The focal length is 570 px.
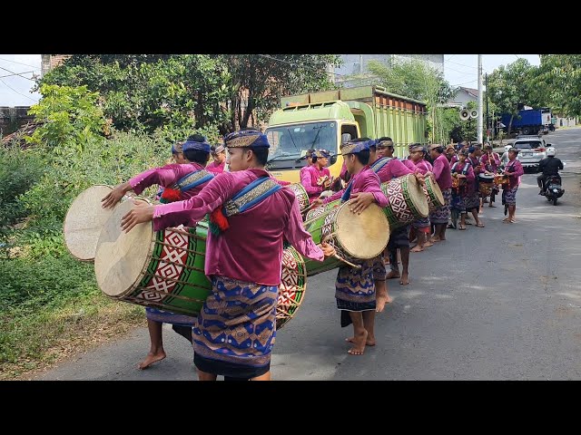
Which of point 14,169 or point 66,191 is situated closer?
point 14,169

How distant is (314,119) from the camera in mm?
11008

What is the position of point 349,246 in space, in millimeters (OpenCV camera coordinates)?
(490, 239, 4746)

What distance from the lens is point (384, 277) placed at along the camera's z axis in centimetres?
637

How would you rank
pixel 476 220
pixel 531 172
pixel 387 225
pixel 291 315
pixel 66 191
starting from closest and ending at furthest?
pixel 291 315
pixel 387 225
pixel 66 191
pixel 476 220
pixel 531 172

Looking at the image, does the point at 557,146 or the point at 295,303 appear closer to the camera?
the point at 295,303

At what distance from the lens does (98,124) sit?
12.1 metres

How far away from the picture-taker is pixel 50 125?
36.0 feet

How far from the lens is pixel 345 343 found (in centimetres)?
554

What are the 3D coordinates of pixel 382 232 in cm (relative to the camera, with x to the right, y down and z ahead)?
(80, 13, 493)

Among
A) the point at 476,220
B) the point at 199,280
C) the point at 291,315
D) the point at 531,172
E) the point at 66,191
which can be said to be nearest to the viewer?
the point at 199,280

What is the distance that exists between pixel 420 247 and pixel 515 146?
18.1 m

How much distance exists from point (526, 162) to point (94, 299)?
75.9ft

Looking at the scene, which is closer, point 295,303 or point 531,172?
point 295,303

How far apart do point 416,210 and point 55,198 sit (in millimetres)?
5897

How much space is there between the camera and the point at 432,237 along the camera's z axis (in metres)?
10.9

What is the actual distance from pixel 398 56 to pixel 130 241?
36.1m

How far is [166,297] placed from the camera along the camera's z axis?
128 inches

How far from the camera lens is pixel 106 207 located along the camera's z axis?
401cm

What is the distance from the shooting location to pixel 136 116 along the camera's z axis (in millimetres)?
16016

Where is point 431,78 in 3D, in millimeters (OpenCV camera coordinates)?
(8634, -8523, 34719)

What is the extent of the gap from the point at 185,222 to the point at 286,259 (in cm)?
117

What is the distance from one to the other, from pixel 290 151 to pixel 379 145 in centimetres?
403
